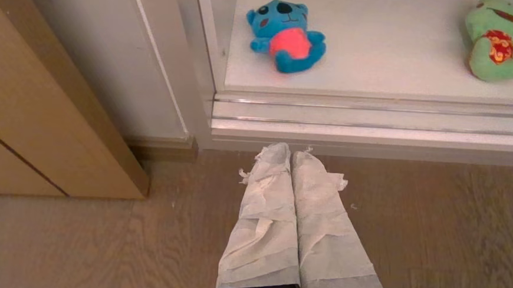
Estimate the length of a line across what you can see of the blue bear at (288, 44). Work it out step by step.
Actual size ≈ 14.9 cm
Edges: (265, 5), (304, 69)
Apparent size = sqrt((304 - 265)^2 + (69 - 5)^2) = 75 px
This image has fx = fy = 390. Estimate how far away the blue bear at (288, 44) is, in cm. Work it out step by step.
Depth = focal length * actual size / apparent size = 390 * 14.9 / 75 = 77.5 cm
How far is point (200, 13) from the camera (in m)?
0.60
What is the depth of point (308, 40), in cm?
73.9
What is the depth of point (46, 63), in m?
0.40
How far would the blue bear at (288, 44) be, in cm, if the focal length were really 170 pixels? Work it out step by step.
Depth = focal length * actual size / apparent size = 170 * 14.9 / 75 = 33.8 cm
